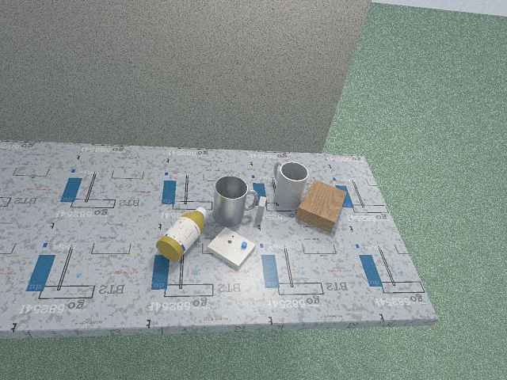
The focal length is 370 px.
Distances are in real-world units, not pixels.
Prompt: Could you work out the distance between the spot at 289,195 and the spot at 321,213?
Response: ~8.6 cm

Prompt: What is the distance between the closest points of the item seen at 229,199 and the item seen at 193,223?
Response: ~1.8 cm

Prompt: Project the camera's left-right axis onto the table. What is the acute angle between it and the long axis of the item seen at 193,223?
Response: ~62 deg

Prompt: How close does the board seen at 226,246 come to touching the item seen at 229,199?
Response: ~0.9 cm

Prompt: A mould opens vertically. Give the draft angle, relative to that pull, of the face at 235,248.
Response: ~90 deg

